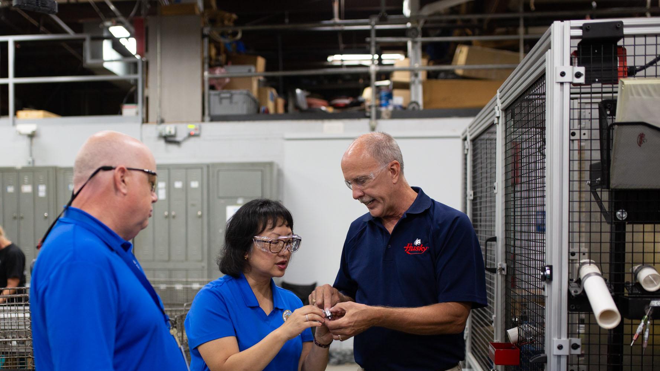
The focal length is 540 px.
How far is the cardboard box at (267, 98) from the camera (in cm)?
765.6
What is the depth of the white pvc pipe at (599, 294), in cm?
137.4
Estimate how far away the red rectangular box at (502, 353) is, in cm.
202.7
